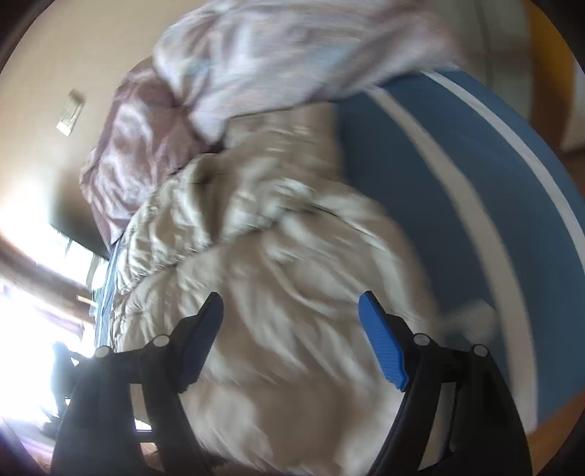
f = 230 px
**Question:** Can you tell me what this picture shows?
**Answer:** It shows a gripper with black and blue fingers reaching over a rumpled beige cloth on a dark blue surface with pale stripes, with crumpled pale purple fabric behind it.

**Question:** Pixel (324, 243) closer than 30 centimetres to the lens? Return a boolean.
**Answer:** true

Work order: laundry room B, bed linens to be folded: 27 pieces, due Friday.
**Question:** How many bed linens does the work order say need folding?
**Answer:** The work order says 27 pieces.

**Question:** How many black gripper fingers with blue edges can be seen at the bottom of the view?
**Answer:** There are two of them.

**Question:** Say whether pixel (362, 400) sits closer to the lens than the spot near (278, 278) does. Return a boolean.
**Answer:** true

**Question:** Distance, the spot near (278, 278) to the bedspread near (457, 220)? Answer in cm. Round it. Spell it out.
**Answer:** eighteen centimetres

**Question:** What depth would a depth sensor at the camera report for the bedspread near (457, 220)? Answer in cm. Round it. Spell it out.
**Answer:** seventeen centimetres

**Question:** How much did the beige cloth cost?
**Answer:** I can't tell its price from the photo.

